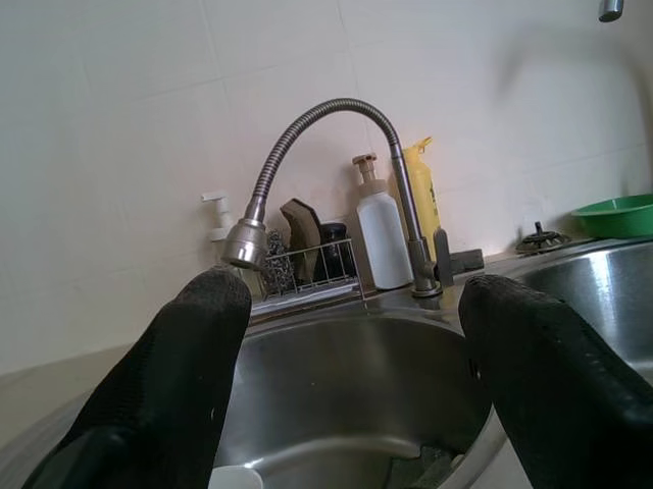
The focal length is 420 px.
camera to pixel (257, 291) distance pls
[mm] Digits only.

582

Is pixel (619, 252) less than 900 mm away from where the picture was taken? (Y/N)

Y

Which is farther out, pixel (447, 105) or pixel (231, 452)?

pixel (447, 105)

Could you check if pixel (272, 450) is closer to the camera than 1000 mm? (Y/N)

Y

